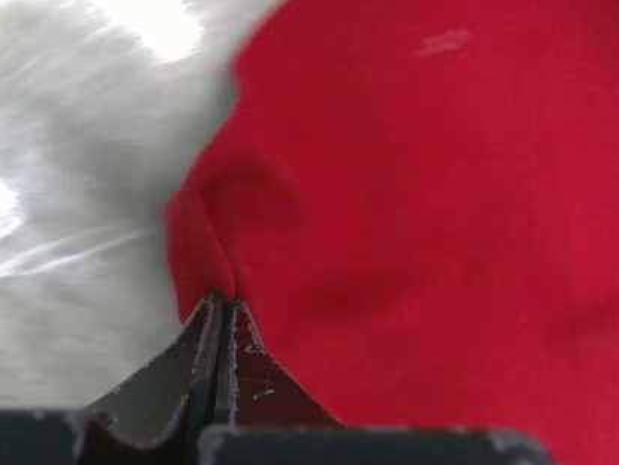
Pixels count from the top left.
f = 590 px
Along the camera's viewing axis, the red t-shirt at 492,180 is 0.191 metres out.
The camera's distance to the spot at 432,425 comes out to 0.200 metres.
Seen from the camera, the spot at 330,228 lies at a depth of 0.175 metres.
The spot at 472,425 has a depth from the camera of 0.206 metres.
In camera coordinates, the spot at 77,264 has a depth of 0.160 metres.
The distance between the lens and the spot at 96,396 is 0.172 metres.
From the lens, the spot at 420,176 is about 0.182 metres away.
